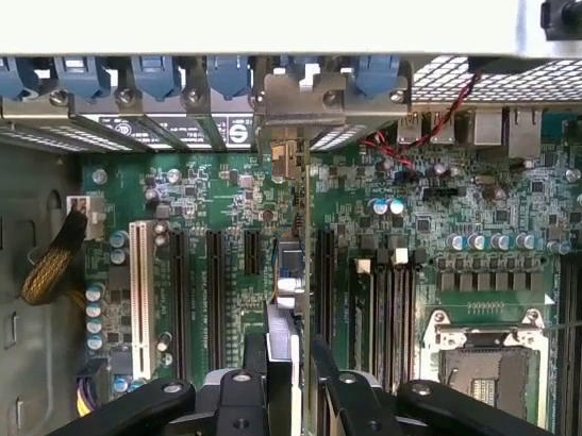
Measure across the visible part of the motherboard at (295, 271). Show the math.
Physical span ≈ 27.7 cm
Opposite edges: (85, 271), (572, 271)
Apparent span = 572 - 85 = 487 px
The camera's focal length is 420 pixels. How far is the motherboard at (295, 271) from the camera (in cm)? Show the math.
Distance = focal length · physical span / apparent span = 420 · 27.7 / 487 = 23.9 cm
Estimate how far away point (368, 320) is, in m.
0.24
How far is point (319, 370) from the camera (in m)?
0.12
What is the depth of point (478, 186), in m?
0.24
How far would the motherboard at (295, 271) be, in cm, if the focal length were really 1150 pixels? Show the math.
Distance = focal length · physical span / apparent span = 1150 · 27.7 / 487 = 65.4 cm
